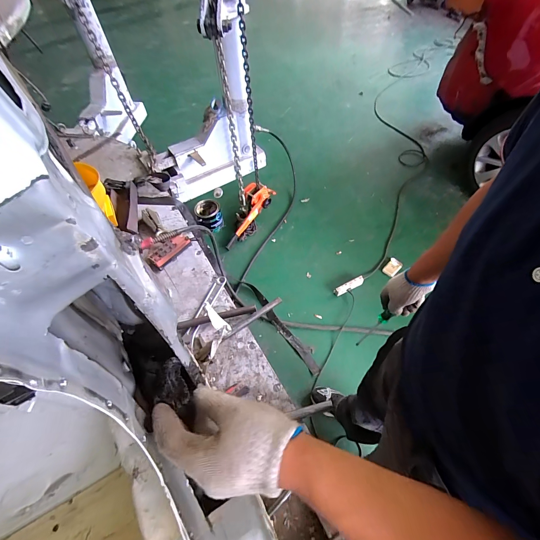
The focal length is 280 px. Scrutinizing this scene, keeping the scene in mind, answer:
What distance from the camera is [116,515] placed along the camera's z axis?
394mm

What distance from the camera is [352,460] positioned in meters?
0.278

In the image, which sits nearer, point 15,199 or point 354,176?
point 15,199

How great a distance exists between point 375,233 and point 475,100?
93.9 centimetres

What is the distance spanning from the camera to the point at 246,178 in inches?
66.99

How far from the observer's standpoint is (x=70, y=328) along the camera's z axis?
26.3cm

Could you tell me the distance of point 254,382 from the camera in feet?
2.725

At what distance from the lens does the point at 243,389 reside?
0.800m

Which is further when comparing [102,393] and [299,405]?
[299,405]

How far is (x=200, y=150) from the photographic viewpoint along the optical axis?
144.3 centimetres

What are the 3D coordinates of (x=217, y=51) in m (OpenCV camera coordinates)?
(-0.213, -0.884, 1.130)

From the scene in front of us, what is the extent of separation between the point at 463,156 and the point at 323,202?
3.274 feet

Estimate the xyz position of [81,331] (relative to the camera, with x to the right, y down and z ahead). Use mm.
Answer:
(-185, 60, 273)

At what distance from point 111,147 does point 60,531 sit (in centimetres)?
161.8

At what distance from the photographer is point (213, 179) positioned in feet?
5.220

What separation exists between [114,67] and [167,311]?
204.4 centimetres

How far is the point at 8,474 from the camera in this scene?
0.415 m

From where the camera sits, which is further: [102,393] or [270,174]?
[270,174]

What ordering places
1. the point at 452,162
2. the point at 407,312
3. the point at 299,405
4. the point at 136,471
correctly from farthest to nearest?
the point at 452,162 > the point at 299,405 > the point at 407,312 > the point at 136,471

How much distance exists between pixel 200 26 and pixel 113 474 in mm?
1340

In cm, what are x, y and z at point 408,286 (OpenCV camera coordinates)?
(30.9, 3.7, 62.1)

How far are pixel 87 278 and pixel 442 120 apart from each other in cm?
290.6

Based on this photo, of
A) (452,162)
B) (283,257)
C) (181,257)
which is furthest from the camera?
(452,162)
